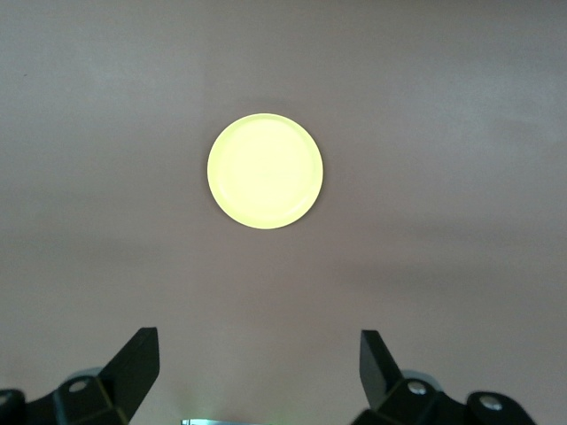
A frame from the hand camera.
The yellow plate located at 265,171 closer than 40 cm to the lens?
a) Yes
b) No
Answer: b) No
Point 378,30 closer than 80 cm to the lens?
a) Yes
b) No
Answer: a) Yes
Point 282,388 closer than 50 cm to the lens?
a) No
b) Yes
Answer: a) No
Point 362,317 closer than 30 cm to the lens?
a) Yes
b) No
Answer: b) No
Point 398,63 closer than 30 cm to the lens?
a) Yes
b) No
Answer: b) No
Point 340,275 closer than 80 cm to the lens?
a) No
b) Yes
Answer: b) Yes
